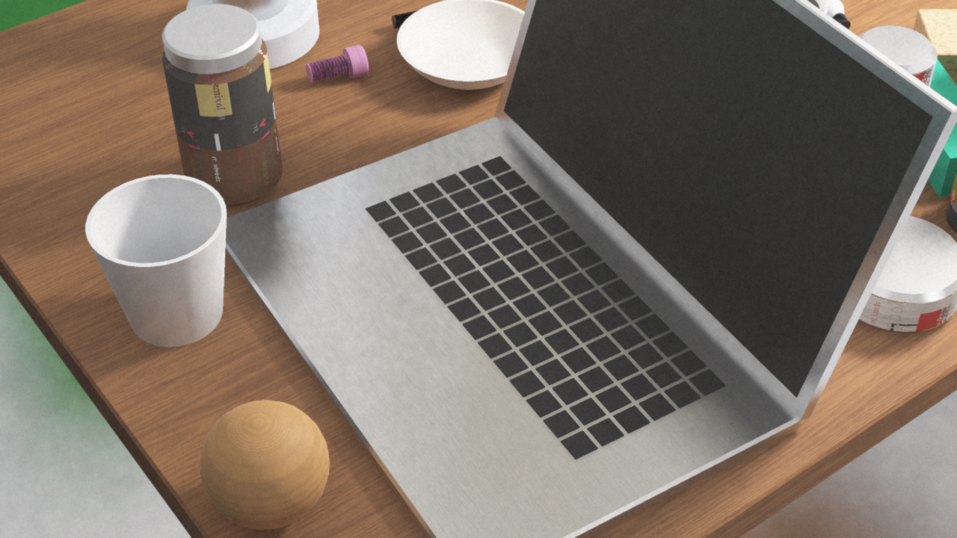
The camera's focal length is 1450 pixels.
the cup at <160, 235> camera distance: 0.950m.
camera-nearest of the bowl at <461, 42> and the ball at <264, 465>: The ball.
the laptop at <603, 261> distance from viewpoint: 0.972m.
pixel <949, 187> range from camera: 1.030m.
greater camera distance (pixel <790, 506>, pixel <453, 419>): Pixel <790, 506>.
